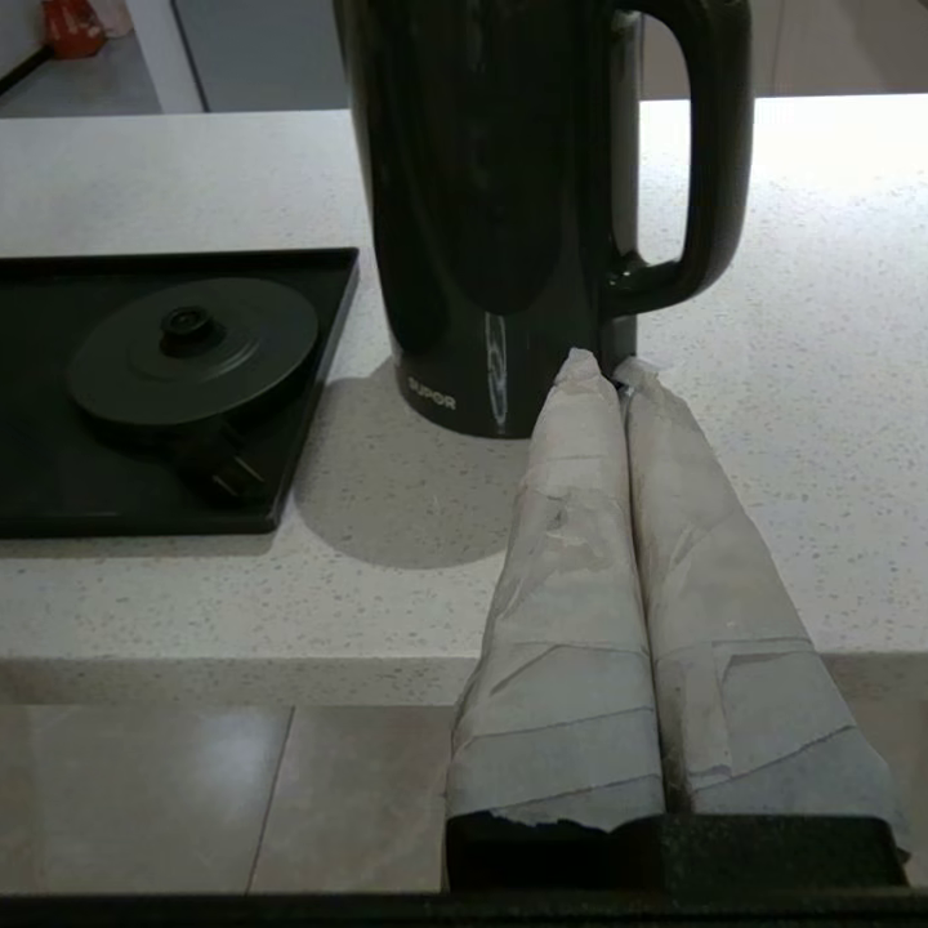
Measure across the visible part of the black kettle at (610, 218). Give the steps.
Physical span: about 16.4 cm
Edges: (371, 218), (743, 218)
Span in the image = 743 - 371 = 372 px
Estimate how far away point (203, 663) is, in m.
0.345
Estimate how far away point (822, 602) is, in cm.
35.3
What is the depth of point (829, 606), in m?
0.352
